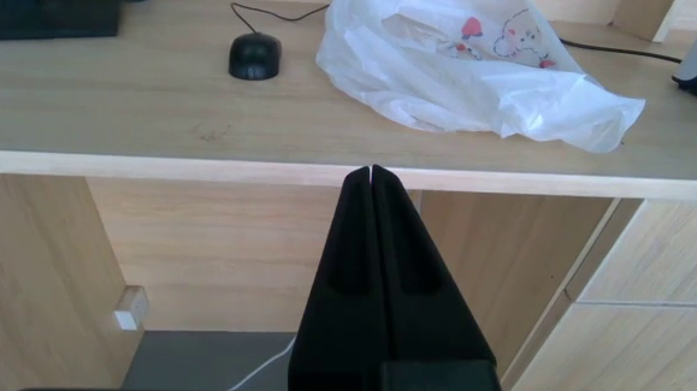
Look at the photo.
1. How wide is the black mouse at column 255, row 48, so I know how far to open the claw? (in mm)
49 millimetres, roughly.
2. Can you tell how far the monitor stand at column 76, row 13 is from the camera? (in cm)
I'd estimate 48.2 centimetres.
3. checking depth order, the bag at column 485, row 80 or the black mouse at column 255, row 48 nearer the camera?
That's the bag.
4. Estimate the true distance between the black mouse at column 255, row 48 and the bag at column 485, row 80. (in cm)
Estimated: 23.6 centimetres.
